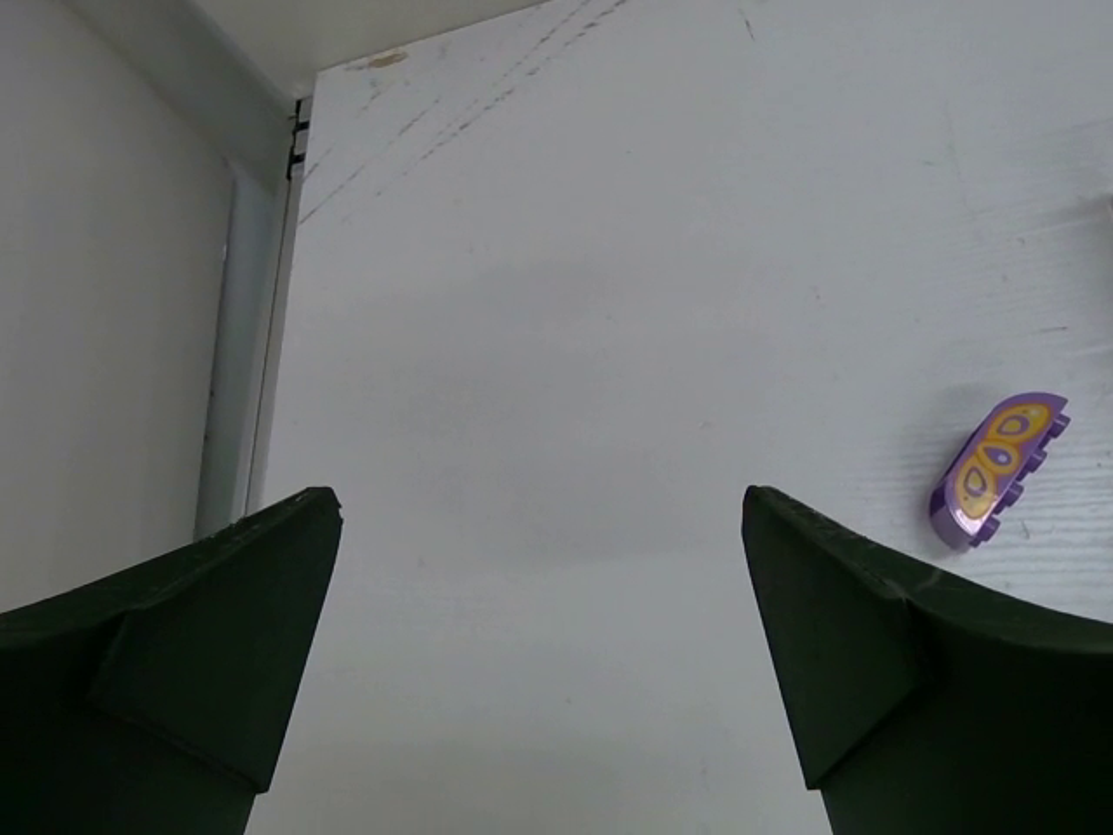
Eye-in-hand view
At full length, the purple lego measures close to 66 millimeters.
